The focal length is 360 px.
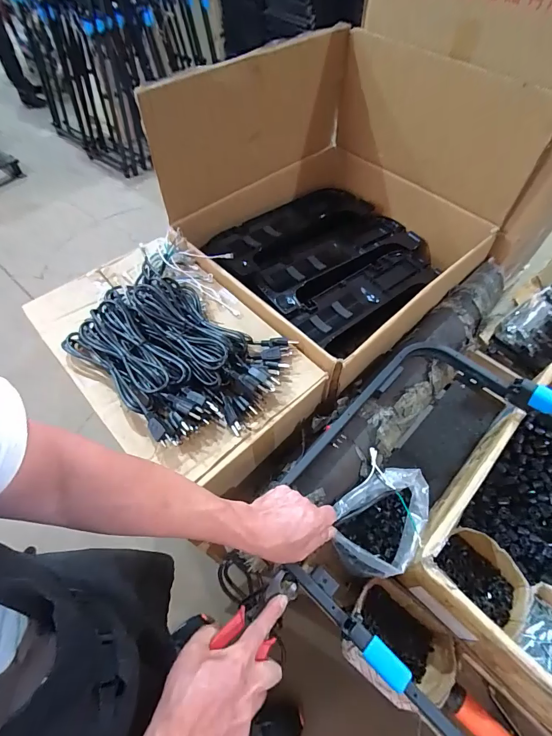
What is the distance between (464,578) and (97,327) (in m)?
0.819

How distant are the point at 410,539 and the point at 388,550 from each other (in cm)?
5.3

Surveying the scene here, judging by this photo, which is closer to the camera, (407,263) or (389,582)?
(389,582)

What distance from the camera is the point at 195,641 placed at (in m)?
0.438

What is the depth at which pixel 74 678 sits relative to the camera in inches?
11.52

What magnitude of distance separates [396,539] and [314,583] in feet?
0.690

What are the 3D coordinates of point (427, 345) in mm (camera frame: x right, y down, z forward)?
(295, -44, 706)

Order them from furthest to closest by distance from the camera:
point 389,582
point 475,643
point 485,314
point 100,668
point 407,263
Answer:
point 407,263 > point 485,314 > point 389,582 > point 475,643 > point 100,668

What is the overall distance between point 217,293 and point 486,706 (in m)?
0.875

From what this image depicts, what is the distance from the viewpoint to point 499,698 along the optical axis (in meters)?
0.612

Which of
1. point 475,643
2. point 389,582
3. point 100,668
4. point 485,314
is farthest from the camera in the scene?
point 485,314

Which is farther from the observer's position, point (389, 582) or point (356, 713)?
point (356, 713)

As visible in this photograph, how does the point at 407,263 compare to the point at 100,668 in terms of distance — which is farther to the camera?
the point at 407,263

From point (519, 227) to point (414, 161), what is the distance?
0.360 metres

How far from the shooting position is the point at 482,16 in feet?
2.123

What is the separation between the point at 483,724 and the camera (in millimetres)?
583

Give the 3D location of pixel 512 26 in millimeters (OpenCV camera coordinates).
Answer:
(420, -607, 643)

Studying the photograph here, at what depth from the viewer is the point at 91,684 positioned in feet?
1.044

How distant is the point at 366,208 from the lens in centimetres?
104.6

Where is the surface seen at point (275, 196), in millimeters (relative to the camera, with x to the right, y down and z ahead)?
(-2, -503, 1061)

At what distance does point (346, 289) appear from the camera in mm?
907

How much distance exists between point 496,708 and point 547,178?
3.206ft

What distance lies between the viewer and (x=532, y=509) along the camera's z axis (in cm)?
70.9
